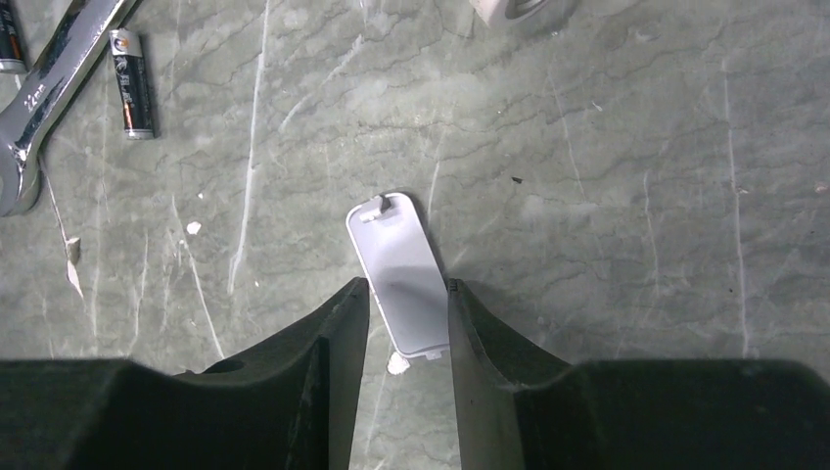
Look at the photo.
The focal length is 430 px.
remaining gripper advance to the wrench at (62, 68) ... 3 in.
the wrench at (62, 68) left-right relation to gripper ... Left.
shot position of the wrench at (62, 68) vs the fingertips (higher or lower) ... Higher.
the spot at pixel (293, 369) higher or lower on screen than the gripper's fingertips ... Lower.
